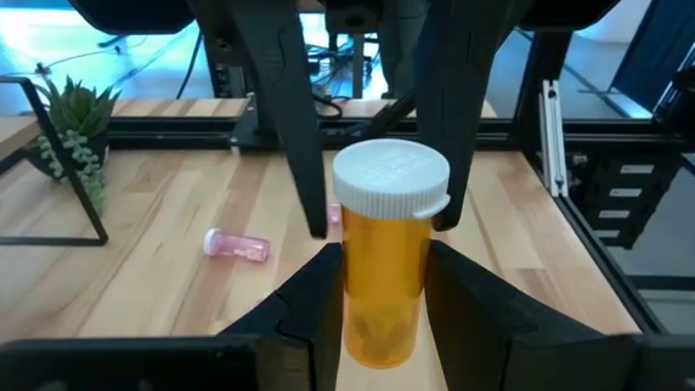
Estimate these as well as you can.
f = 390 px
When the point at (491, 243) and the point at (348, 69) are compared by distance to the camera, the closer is the point at (491, 243).
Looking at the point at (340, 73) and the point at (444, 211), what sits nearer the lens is the point at (444, 211).
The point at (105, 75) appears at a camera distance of 3.05 metres.
